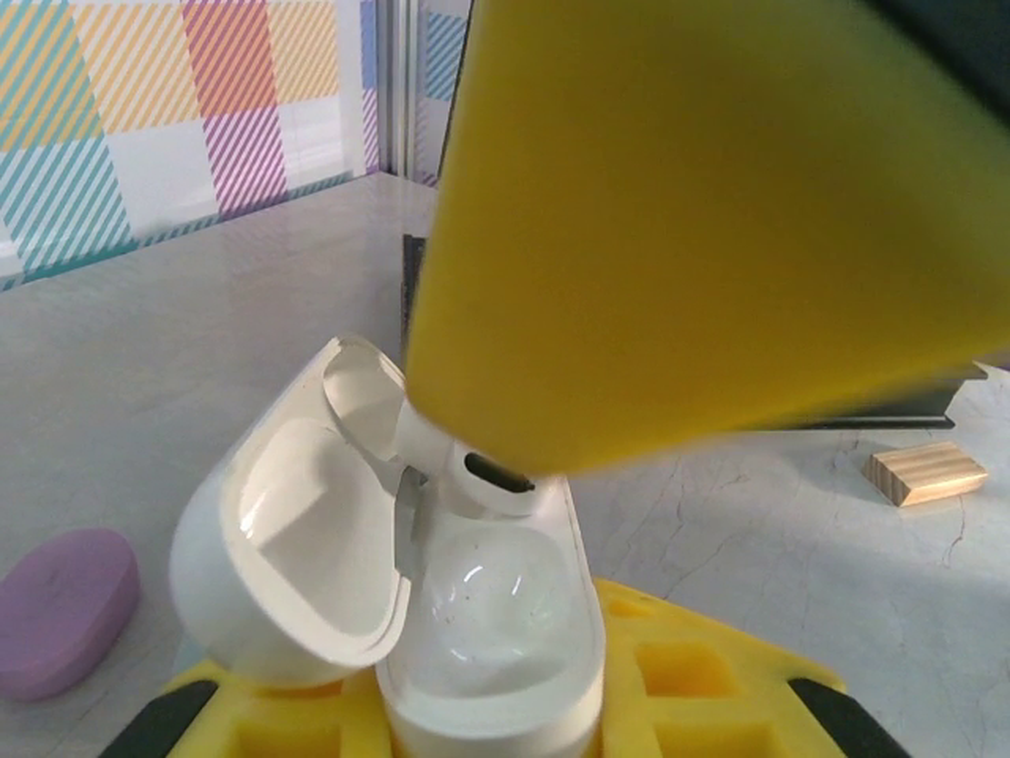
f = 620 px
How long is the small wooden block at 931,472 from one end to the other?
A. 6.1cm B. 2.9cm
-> A. 6.1cm
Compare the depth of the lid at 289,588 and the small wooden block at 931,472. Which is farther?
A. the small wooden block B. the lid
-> A. the small wooden block
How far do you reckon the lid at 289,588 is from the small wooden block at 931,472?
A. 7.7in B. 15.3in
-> B. 15.3in
